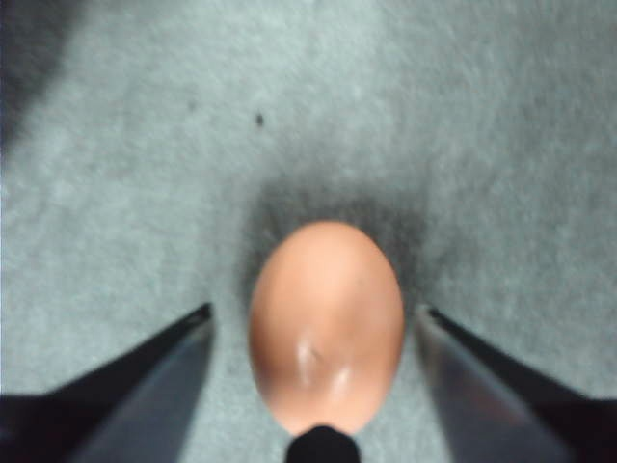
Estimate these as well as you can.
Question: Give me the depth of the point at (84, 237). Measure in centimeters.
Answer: About 15.6 centimeters

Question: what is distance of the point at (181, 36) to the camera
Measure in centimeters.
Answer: About 15.0 centimeters

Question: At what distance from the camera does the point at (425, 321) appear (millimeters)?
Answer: About 121 millimeters

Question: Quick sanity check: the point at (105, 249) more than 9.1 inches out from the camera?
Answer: No

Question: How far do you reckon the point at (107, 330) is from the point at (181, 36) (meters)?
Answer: About 0.106 meters

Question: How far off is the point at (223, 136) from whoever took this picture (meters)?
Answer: About 0.149 meters

